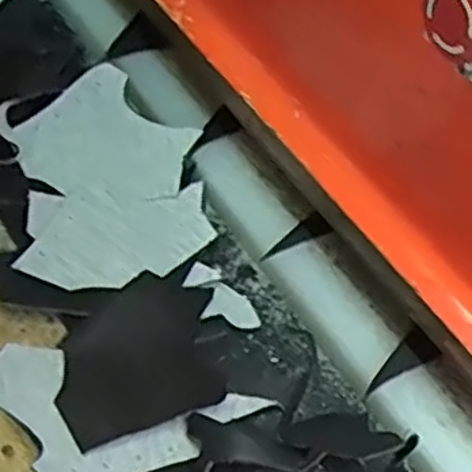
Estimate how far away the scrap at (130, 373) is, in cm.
50.6
